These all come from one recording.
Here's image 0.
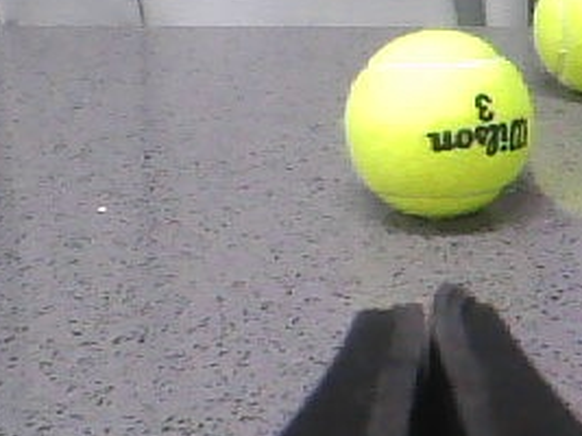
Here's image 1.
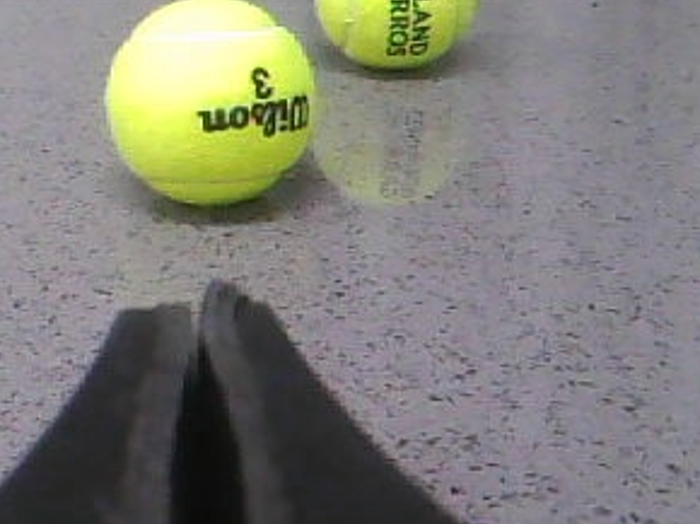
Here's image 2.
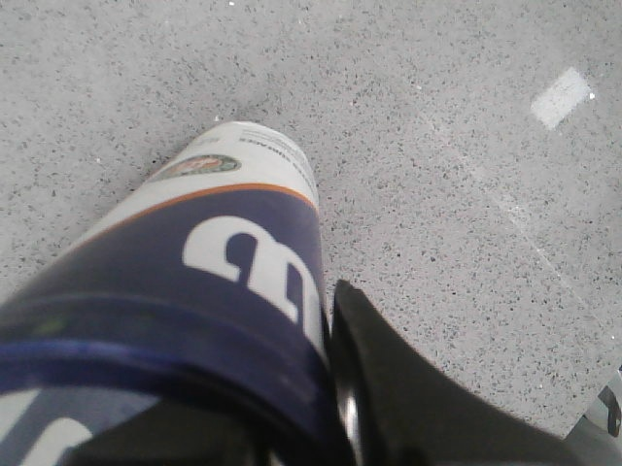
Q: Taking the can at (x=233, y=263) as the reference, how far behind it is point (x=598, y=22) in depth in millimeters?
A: 267 mm
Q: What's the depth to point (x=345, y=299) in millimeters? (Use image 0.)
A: 345 mm
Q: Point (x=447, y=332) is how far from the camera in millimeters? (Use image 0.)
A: 109 mm
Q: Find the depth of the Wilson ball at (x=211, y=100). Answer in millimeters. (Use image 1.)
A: 354 mm
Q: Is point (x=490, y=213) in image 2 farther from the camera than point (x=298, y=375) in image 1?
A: Yes
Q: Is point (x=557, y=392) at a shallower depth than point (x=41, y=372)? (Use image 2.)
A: No
